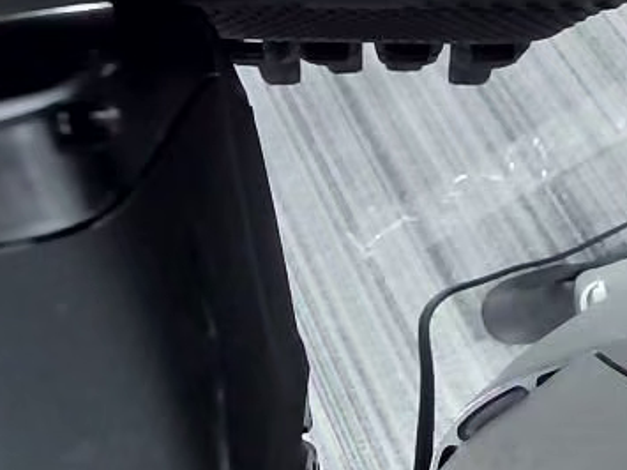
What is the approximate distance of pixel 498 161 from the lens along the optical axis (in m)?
0.61

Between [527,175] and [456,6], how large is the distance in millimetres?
575

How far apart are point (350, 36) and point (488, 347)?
0.59m

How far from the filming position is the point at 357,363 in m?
0.66

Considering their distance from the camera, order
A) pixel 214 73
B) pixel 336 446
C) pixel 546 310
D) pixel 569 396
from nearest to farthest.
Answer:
1. pixel 214 73
2. pixel 569 396
3. pixel 546 310
4. pixel 336 446

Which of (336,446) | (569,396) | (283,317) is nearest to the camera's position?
(283,317)

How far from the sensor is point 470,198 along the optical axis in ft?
2.03

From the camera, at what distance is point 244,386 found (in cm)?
6.9

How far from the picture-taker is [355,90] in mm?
671

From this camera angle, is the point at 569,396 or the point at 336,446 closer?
the point at 569,396

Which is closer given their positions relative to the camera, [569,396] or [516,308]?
[569,396]

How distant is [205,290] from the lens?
0.06 meters

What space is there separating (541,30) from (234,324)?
6.3 centimetres

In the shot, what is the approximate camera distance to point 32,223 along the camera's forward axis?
0.05 meters

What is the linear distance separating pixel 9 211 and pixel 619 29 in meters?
0.68

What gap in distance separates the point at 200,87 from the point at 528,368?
0.12 m

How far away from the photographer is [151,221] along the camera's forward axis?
52mm

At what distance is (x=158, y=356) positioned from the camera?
0.06 m

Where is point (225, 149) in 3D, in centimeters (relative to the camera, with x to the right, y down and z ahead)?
(-1.0, -1.0, 6.2)

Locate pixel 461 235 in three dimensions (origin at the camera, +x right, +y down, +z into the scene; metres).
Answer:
(0.174, 0.001, 0.624)

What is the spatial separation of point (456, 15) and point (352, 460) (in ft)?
2.17

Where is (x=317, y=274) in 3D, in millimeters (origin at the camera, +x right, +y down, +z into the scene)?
(5, 49, 683)

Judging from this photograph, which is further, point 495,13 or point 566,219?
point 566,219
